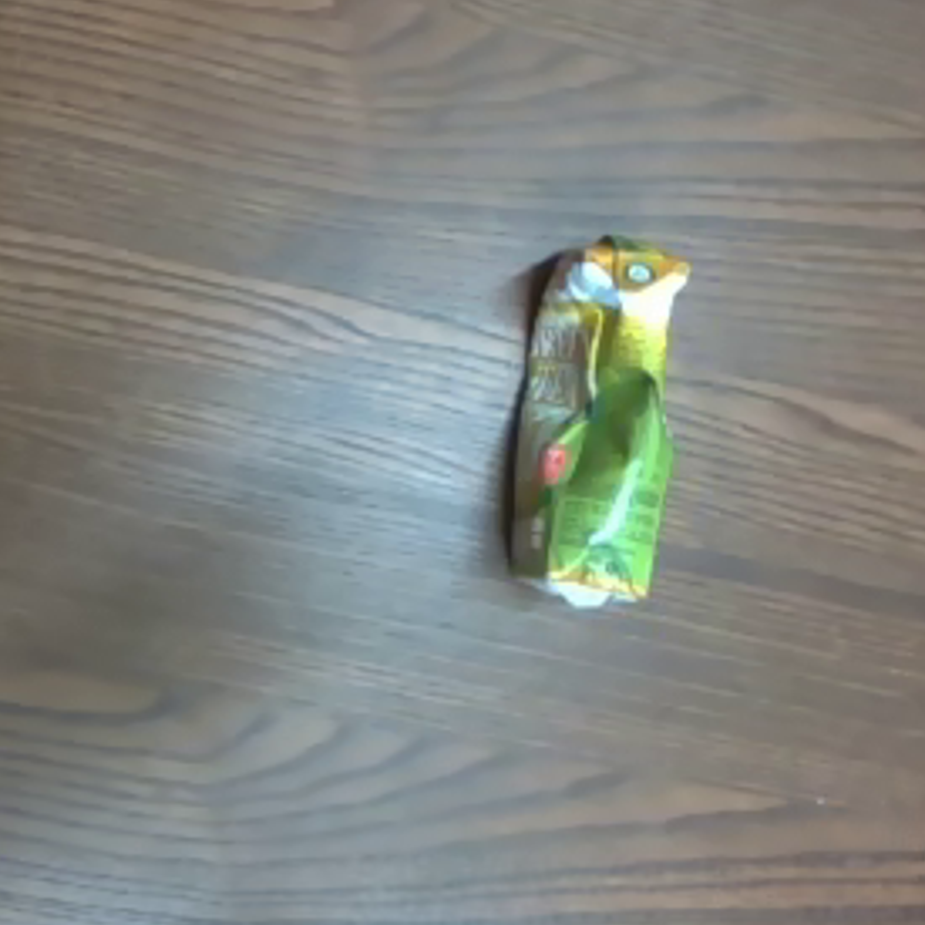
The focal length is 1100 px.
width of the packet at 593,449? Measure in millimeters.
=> 55 mm
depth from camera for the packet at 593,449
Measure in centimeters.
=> 39.2 cm
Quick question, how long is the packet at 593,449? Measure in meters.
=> 0.136 m
